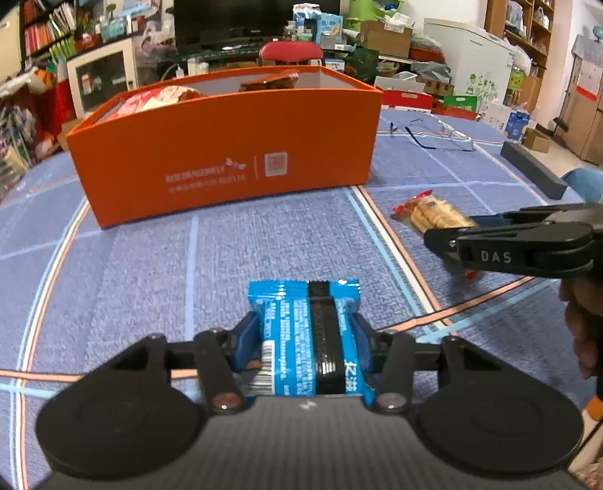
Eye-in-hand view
The point at (360,13) or the point at (102,119): which one is nearer the camera?
Answer:
The point at (102,119)
The point at (430,310) or the point at (292,369): which one is nearer the camera?
Answer:
The point at (292,369)
The point at (392,70) or the point at (357,207): which one is nearer the camera?
Answer:
The point at (357,207)
Find the depth of the point at (111,174). Roughly is fine.
Answer:
8 inches
Estimate the distance that separates the point at (111,174) and the point at (102,119). Roughly is fine.
Answer:
4 inches
For the log: distance between the point at (360,13) and the point at (292,369)? Roughly is fine.
Answer:
79 inches
Say how far the point at (392,70) is from the point at (430,310). Roughly is fine.
Answer:
67 inches
